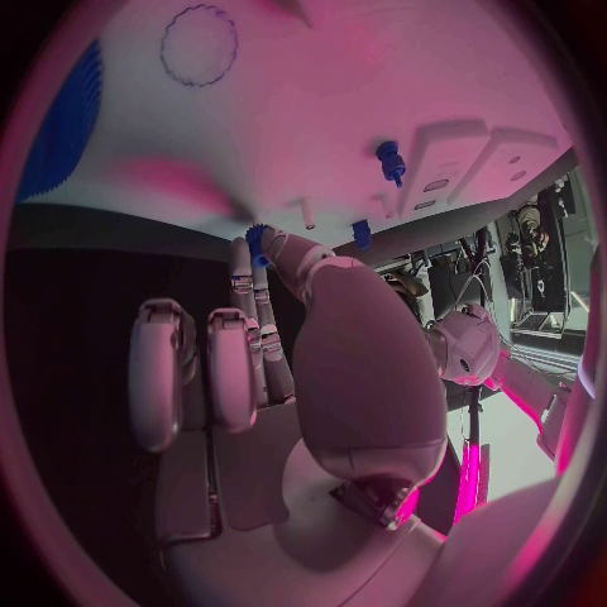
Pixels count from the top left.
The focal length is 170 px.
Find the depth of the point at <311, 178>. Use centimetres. Roughly 10.3 centimetres.
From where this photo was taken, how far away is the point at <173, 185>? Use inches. Roughly 2.7 inches.
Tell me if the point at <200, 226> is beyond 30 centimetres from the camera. No.
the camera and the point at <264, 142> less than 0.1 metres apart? Yes.
